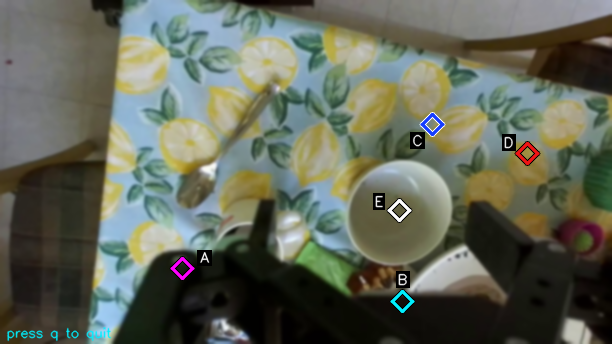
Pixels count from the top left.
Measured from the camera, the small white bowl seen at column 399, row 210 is 530 millimeters away.
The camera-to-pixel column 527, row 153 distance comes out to 544 millimeters.
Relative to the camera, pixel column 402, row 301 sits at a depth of 94 millimeters.
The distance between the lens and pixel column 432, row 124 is 517 millimeters.
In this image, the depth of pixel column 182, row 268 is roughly 103 millimeters.
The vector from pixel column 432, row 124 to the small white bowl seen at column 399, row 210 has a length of 136 millimeters.
